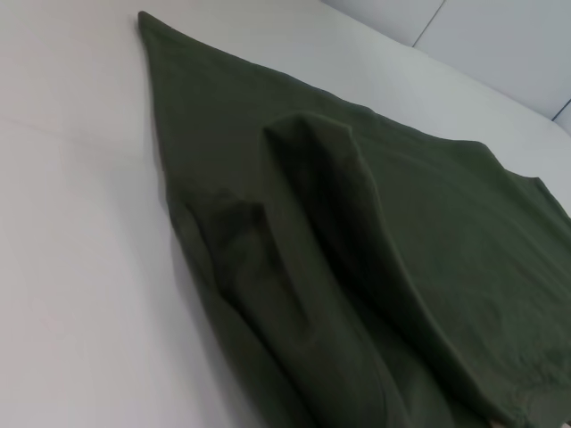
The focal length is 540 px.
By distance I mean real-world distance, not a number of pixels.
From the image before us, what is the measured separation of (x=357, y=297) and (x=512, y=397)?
109 millimetres

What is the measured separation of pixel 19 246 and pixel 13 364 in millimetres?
56

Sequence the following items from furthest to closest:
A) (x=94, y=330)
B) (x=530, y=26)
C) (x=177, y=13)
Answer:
(x=530, y=26) → (x=177, y=13) → (x=94, y=330)

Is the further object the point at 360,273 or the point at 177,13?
the point at 177,13

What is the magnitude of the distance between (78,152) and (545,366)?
1.051 ft

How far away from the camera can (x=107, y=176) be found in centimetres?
28.6

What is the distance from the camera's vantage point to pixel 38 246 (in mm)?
230

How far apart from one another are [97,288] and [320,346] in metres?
0.102

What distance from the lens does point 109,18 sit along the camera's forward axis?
430 millimetres

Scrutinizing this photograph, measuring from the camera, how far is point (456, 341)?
33.0 cm

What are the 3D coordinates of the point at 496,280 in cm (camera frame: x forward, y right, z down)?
(42.5, 16.8, 4.9)

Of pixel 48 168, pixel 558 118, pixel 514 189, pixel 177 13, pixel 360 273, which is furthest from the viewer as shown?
pixel 558 118

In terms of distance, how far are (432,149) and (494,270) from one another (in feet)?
0.616

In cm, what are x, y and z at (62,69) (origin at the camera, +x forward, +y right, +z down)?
(34.2, -13.5, -9.3)

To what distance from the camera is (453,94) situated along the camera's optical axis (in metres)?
0.841

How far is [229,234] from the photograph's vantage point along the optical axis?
0.286 meters

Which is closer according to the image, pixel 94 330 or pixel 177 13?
pixel 94 330

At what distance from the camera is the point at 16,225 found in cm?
23.2

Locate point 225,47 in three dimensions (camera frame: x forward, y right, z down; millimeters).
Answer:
(505, -50, -157)

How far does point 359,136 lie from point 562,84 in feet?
2.493

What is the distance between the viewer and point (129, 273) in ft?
0.799

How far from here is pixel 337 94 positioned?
1.875 ft

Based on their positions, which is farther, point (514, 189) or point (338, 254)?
point (514, 189)
